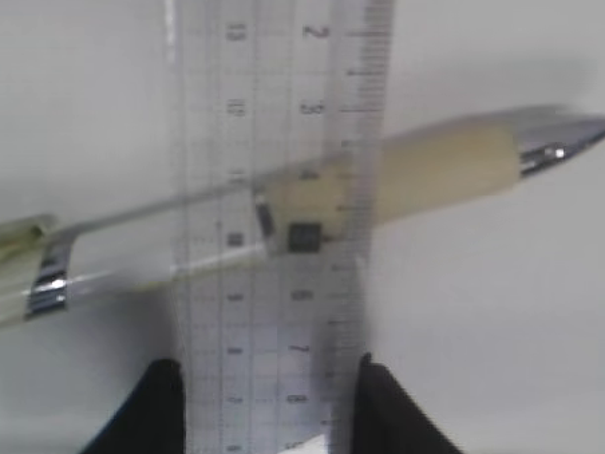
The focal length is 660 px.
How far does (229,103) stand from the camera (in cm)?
9.4

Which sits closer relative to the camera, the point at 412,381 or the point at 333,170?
the point at 333,170

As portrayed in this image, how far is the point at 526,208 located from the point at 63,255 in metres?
0.076

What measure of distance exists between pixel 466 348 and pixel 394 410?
0.030 metres

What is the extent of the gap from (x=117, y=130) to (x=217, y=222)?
0.069 feet

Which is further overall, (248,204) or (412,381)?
(412,381)

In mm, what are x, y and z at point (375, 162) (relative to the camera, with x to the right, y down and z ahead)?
(11, -10, 101)

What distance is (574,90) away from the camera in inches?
4.17

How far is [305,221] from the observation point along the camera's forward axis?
0.326ft

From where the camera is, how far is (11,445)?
0.119m

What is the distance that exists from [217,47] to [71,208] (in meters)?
0.035

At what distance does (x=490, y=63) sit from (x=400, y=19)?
0.052 feet

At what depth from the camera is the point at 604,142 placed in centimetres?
11.0

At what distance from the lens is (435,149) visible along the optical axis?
0.103 meters

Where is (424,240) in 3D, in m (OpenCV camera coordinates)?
(0.021, 0.002, 0.113)

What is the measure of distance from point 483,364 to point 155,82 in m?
0.078

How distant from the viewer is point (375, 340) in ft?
0.394

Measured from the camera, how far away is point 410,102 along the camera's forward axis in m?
0.103

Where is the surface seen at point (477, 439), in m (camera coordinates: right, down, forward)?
(0.034, 0.042, 0.132)

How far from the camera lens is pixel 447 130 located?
105 millimetres
